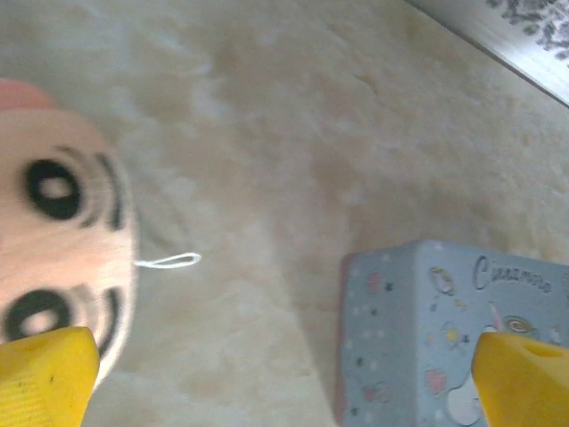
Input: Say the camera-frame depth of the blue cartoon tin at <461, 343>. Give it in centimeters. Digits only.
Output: 22.0
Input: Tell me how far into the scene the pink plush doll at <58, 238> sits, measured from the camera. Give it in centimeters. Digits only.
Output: 12.4
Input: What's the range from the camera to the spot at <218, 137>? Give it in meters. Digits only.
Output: 0.256
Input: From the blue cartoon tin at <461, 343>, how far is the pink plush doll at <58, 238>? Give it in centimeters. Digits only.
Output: 21.4
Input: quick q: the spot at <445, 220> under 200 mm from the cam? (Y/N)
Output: N
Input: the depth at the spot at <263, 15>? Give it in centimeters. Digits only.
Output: 29.2
